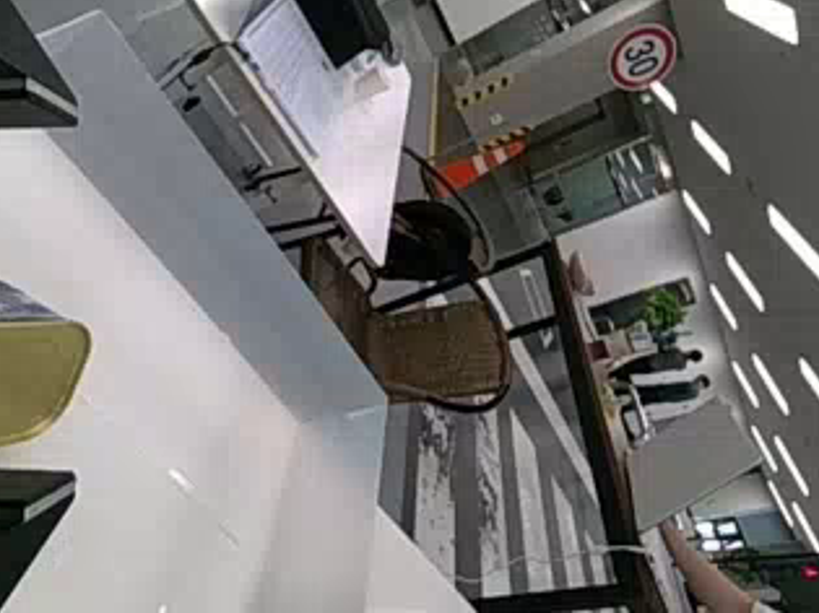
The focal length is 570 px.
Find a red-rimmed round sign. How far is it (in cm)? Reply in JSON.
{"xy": [643, 58], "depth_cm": 397.8}
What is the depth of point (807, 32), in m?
3.595
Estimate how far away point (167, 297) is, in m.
0.396
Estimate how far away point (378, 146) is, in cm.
134.9
